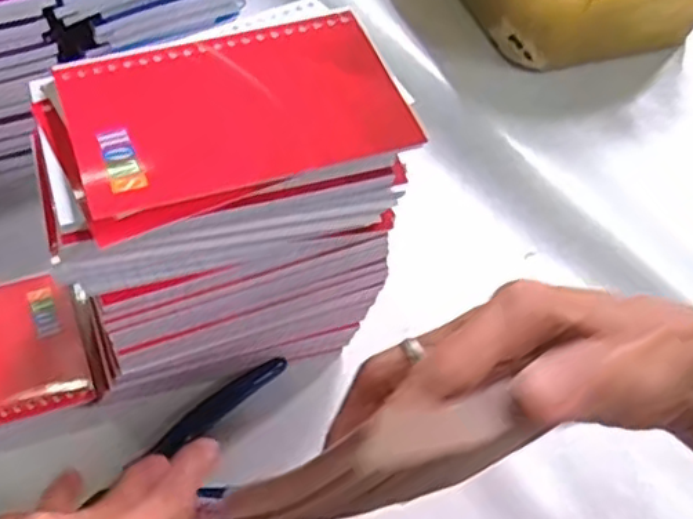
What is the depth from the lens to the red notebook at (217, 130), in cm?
30.8
